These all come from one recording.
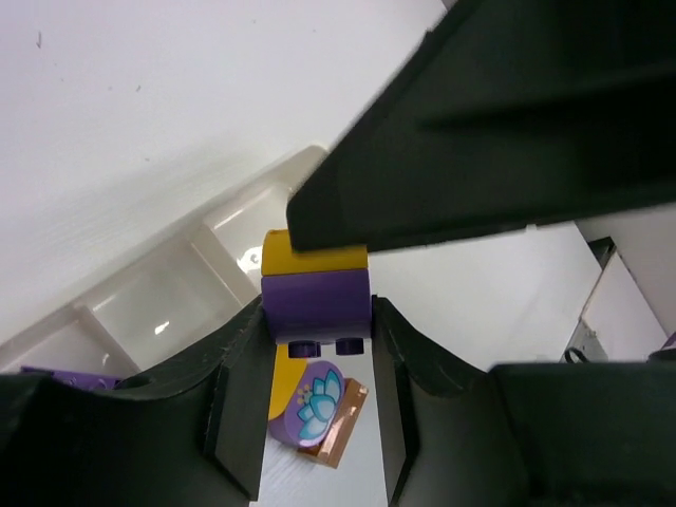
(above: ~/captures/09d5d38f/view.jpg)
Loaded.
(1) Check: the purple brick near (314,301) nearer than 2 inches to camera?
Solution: No
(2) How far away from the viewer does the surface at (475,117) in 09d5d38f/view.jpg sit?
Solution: Around 3.2 inches
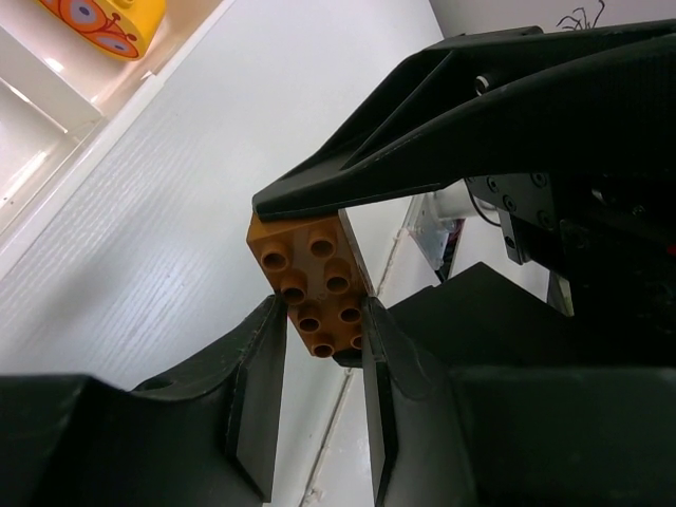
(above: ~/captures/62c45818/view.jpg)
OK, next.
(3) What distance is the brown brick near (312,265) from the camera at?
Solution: Around 5.4 inches
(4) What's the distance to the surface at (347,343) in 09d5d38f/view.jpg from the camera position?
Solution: Around 5.2 inches
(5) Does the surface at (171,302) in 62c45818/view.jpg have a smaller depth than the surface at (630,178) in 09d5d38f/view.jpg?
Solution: No
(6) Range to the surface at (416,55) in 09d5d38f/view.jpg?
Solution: Around 3.3 inches
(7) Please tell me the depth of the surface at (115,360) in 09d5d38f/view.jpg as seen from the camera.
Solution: Around 10.3 inches
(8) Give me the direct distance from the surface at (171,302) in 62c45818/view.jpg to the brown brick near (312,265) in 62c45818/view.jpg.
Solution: Around 5.8 inches
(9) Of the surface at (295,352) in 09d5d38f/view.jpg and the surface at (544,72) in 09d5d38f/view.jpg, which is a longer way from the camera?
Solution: The surface at (295,352) in 09d5d38f/view.jpg
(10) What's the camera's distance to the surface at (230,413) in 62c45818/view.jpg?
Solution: Around 2.8 inches
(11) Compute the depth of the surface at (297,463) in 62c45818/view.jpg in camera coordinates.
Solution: Around 12.7 inches
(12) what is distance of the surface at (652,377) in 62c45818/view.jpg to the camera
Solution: Around 1.3 inches
